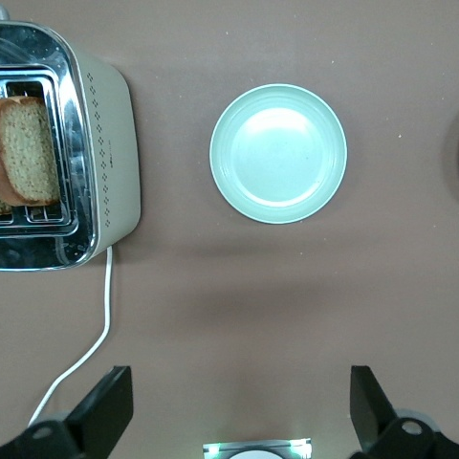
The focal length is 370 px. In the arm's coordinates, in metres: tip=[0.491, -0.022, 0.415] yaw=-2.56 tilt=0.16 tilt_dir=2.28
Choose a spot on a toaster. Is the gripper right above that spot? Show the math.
Toaster: pixel (9, 57)
Where the gripper would land: (253, 209)
Offset right in the picture ≈ -0.227 m
Offset up in the picture ≈ 0.182 m
Picture right, in the arm's axes = (cos(yaw), sin(yaw)) = (cos(-2.56), sin(-2.56)) = (-0.836, -0.549)
Picture up, in the arm's axes = (-sin(yaw), cos(yaw)) = (0.549, -0.836)
Move = offset right × picture right + offset up × picture up = -0.227 × (-0.836, -0.549) + 0.182 × (0.549, -0.836) = (0.290, -0.028) m
Target = tip + move = (0.491, -0.022) + (0.290, -0.028) = (0.781, -0.050) m
Distance to move = √(0.290² + (-0.028)²) = 0.291 m
Lined up (within 0.02 m)? 0.291 ≥ 0.02, so no
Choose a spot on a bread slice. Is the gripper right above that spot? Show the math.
Bread slice: pixel (12, 129)
Where the gripper would land: (253, 209)
Offset right in the picture ≈ -0.222 m
Offset up in the picture ≈ 0.115 m
Picture right, in the arm's axes = (cos(yaw), sin(yaw)) = (cos(-2.56), sin(-2.56)) = (-0.836, -0.549)
Picture up, in the arm's axes = (-sin(yaw), cos(yaw)) = (0.549, -0.836)
Move = offset right × picture right + offset up × picture up = -0.222 × (-0.836, -0.549) + 0.115 × (0.549, -0.836) = (0.249, 0.026) m
Target = tip + move = (0.491, -0.022) + (0.249, 0.026) = (0.740, 0.004) m
Distance to move = √(0.249² + 0.026²) = 0.250 m
Lined up (within 0.02 m)? 0.250 ≥ 0.02, so no
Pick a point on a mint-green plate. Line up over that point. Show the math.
Mint-green plate: pixel (278, 152)
Where the gripper would land: (253, 209)
Offset right in the picture ≈ 0.039 m
Offset up in the picture ≈ 0.083 m
Picture right, in the arm's axes = (cos(yaw), sin(yaw)) = (cos(-2.56), sin(-2.56)) = (-0.836, -0.549)
Picture up, in the arm's axes = (-sin(yaw), cos(yaw)) = (0.549, -0.836)
Move = offset right × picture right + offset up × picture up = 0.039 × (-0.836, -0.549) + 0.083 × (0.549, -0.836) = (0.013, -0.091) m
Target = tip + move = (0.491, -0.022) + (0.013, -0.091) = (0.504, -0.113) m
Distance to move = √(0.013² + (-0.091)²) = 0.092 m
Lined up before the move (within 0.02 m)? 0.092 ≥ 0.02, so no
